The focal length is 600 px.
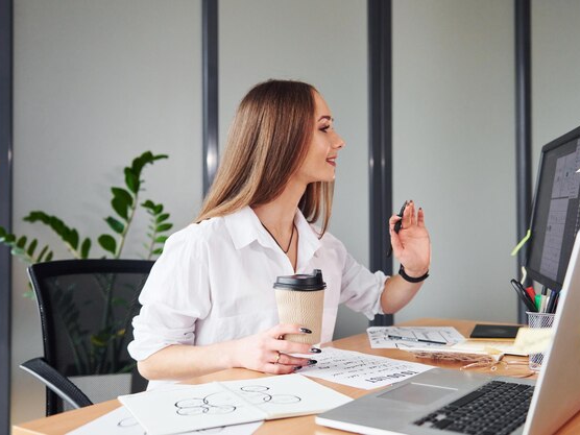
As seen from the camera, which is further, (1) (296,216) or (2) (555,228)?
(1) (296,216)

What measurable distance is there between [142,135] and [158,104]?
0.59 ft

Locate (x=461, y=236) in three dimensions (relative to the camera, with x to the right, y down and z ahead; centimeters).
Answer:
(109, 12, 382)

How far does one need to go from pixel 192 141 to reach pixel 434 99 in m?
1.64

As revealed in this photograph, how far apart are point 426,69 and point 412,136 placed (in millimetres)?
444

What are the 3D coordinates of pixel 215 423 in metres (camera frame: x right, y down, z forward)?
(-0.10, 0.28, 0.81)

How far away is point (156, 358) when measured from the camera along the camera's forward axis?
1313 mm

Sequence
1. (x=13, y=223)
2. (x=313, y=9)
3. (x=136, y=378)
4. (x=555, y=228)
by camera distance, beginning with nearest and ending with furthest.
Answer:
1. (x=555, y=228)
2. (x=136, y=378)
3. (x=13, y=223)
4. (x=313, y=9)

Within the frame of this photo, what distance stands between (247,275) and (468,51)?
3.01 m

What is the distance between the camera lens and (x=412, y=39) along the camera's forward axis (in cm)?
379

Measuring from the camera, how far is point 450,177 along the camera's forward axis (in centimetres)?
381

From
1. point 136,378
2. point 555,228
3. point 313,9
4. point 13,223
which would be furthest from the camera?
point 313,9

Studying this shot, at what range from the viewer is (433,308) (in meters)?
3.73

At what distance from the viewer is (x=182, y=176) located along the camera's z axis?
3.05 metres

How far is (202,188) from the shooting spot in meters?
3.09

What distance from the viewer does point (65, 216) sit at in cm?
271

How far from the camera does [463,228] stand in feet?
12.5

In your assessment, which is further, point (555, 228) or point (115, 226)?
point (115, 226)

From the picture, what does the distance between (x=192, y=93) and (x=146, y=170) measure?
1.54ft

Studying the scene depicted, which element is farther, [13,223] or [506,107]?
[506,107]

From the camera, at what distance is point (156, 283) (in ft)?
4.55

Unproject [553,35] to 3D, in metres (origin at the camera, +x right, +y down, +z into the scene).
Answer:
(1.74, -1.20, 3.96)

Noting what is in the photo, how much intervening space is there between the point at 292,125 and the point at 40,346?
1.68 m
